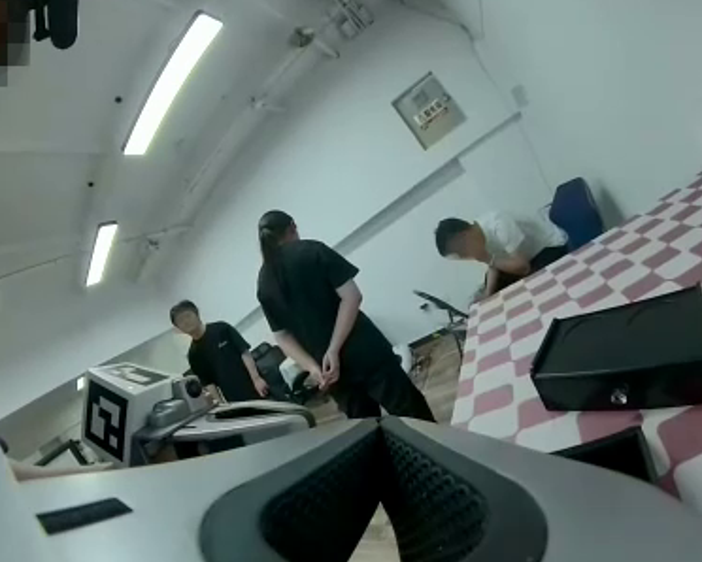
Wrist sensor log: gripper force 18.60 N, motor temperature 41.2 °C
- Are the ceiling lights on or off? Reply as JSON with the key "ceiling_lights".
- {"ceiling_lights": "on"}
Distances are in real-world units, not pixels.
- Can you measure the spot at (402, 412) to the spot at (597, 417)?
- 0.915 meters
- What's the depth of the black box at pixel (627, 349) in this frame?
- 0.259 meters
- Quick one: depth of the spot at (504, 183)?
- 2.151 meters
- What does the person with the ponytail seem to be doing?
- Standing with hands behind their back
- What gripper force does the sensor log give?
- 18.60 N
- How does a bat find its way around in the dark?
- Most bats make high-pitched calls and listen for the echoes.
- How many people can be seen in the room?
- Three people
